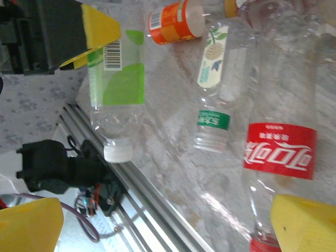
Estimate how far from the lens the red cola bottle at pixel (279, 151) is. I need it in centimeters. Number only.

19.2

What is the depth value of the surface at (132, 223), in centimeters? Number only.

38.1

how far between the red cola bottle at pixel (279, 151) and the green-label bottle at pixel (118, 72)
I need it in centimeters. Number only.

16.4

